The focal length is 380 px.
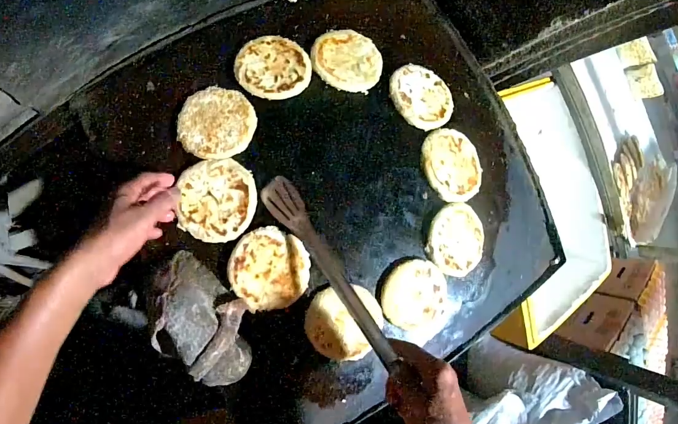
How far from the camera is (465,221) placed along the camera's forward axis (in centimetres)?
54.2

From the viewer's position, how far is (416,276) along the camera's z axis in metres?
0.51

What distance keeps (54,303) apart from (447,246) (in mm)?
489

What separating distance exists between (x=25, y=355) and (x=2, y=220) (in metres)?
0.46

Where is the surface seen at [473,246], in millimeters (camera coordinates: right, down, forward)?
(202, 47, 541)

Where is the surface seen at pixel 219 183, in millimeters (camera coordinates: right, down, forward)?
(-146, -38, 452)

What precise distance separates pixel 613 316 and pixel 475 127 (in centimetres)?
123.1

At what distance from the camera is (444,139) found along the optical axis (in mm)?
547

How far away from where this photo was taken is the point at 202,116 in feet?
1.49

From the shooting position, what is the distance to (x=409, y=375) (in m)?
0.36

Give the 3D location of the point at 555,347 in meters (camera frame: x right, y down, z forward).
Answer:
(0.826, 0.459, 1.171)

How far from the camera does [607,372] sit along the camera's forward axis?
3.116 feet

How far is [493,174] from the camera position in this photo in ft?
1.89

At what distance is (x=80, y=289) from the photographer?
0.940 ft

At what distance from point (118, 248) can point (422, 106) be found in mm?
447

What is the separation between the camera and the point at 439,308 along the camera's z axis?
518 millimetres

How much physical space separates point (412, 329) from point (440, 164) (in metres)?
0.24

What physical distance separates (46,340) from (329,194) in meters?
0.37
